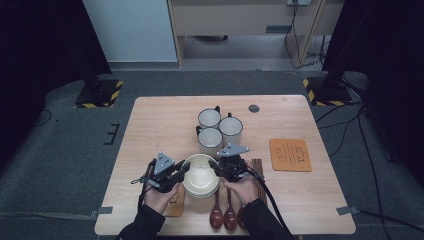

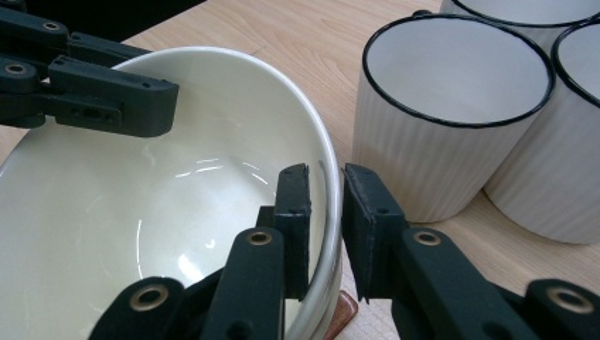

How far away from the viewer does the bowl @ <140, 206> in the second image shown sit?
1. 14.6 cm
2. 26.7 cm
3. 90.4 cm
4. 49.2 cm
1
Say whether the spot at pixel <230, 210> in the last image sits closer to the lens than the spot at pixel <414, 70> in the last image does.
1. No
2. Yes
2
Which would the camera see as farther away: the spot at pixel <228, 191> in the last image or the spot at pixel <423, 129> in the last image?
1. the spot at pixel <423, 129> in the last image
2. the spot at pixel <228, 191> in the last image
2
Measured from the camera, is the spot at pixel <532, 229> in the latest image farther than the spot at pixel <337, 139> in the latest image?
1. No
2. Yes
1
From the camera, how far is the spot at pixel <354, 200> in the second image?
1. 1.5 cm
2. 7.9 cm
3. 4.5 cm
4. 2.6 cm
2
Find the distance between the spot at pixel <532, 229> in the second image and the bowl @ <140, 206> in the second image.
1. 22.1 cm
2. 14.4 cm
1
